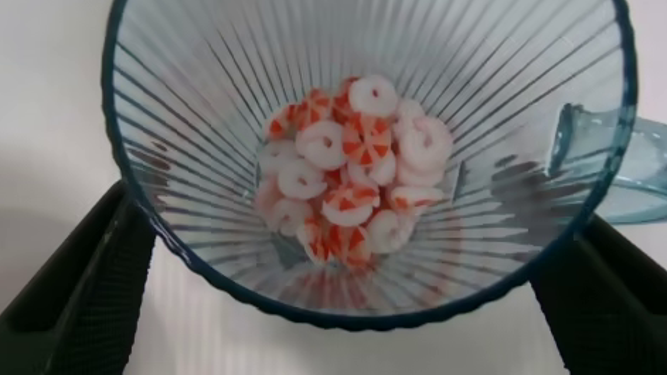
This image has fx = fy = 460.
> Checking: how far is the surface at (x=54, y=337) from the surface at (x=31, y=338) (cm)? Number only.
0.3
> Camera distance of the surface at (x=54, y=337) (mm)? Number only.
67
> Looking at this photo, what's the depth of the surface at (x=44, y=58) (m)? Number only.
0.190
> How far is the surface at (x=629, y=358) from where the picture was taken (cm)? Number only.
7.9
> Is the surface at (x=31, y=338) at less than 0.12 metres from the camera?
yes
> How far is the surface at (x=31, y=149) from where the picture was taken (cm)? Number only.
18.3
